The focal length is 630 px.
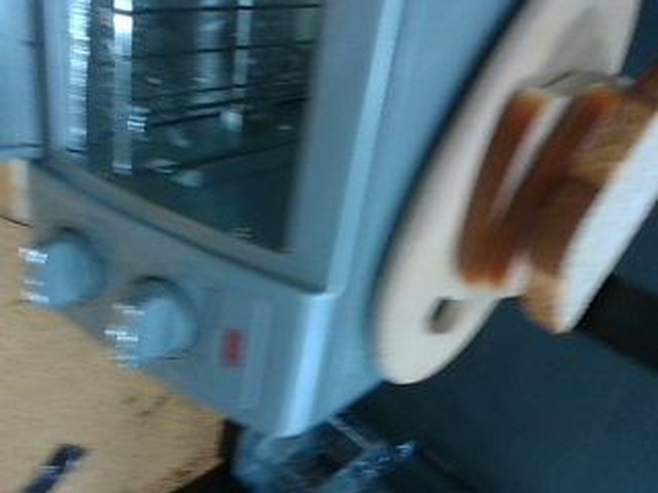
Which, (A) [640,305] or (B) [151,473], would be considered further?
(B) [151,473]

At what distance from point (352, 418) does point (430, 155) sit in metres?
0.530

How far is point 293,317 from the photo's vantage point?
0.807 feet

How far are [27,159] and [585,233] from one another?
25.6 centimetres

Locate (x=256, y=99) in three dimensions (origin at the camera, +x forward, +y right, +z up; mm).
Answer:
(385, -51, 88)

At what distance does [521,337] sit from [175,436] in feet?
1.131

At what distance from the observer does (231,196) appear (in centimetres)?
28.6

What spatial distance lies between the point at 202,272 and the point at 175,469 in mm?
457

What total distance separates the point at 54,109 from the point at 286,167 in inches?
4.41

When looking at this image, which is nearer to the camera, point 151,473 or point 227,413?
point 227,413

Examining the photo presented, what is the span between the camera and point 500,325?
0.575 m

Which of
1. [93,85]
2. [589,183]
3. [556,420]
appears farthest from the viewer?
[556,420]

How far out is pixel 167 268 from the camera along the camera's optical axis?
0.270 meters

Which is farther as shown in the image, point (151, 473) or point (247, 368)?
point (151, 473)

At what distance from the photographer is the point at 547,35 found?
234 millimetres

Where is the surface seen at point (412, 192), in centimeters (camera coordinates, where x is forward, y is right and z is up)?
(24.3, 2.8, 2.0)

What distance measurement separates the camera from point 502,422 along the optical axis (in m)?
0.601

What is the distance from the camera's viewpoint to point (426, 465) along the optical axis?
26.69 inches

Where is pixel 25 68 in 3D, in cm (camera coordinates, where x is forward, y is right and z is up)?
(28.9, -14.3, 8.0)

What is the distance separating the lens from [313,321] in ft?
0.804

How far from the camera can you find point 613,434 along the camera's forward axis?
1.740ft

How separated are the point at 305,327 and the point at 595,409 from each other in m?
0.385

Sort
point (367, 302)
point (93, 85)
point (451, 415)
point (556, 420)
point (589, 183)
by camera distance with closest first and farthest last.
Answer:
1. point (589, 183)
2. point (367, 302)
3. point (93, 85)
4. point (556, 420)
5. point (451, 415)
